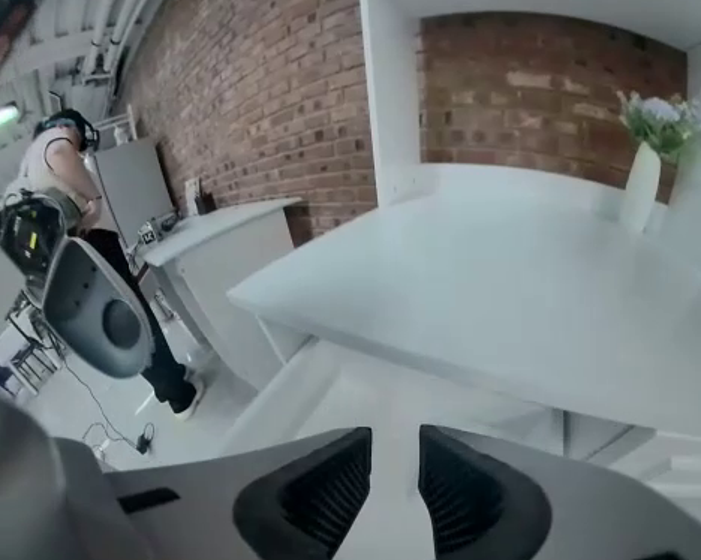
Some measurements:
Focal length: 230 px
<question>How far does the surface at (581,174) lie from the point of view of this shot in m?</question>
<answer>Around 0.385 m.</answer>
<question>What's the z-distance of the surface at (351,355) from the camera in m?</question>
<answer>I'd say 0.333 m.</answer>
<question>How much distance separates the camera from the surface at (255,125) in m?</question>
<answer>Roughly 0.936 m from the viewpoint.</answer>
